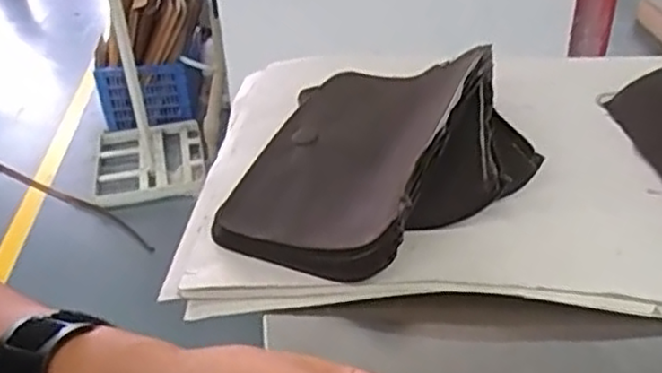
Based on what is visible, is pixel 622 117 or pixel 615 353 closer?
pixel 615 353

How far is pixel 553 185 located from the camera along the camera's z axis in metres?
0.523

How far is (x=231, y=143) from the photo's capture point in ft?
1.933

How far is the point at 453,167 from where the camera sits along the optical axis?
474mm

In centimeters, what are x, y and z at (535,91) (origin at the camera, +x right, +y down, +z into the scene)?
(19.1, -8.9, 65.5)

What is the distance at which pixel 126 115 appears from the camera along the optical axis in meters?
2.107

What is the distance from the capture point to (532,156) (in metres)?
0.498

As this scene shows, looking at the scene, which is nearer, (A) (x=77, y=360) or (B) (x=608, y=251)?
(A) (x=77, y=360)

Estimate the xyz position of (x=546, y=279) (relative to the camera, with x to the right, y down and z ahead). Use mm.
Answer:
(128, 55, 418)

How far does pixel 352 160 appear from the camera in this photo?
509 mm

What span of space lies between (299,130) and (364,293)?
0.171m

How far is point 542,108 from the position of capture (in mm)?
629

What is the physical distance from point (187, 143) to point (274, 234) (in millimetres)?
1628

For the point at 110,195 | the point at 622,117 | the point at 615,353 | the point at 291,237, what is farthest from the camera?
the point at 110,195

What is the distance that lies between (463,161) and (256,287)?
16.7cm

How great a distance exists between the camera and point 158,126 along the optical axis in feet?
6.969

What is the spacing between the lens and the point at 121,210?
179.4cm

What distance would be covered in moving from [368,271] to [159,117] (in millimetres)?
1818

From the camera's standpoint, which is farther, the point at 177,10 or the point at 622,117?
the point at 177,10

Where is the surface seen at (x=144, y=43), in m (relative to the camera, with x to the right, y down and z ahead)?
(-0.538, -0.413, 2.027)

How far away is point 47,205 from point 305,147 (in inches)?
61.98

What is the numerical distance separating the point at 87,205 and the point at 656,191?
5.273ft

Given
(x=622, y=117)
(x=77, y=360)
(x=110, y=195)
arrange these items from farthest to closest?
(x=110, y=195) > (x=622, y=117) > (x=77, y=360)
